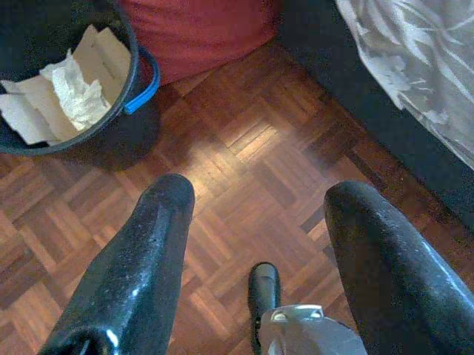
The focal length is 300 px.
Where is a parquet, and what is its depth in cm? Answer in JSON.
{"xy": [261, 140], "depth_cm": 72.0}
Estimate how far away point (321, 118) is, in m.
0.73
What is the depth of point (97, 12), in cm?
50.2
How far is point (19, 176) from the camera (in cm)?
71.9
